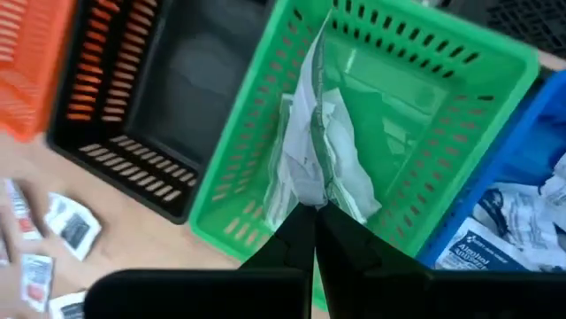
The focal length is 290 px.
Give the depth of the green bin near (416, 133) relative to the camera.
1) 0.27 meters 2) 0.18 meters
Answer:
2
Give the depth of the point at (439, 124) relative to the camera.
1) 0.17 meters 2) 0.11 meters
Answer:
1
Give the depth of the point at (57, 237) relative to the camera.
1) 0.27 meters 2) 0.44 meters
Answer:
1
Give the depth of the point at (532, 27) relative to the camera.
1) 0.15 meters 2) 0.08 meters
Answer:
1
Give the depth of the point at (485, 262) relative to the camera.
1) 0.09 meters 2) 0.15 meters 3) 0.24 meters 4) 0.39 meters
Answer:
2
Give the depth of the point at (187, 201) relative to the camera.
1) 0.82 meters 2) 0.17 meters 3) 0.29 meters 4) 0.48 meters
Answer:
2
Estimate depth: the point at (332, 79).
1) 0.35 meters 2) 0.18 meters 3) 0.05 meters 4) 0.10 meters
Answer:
2
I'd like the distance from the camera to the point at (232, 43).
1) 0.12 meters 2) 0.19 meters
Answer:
2
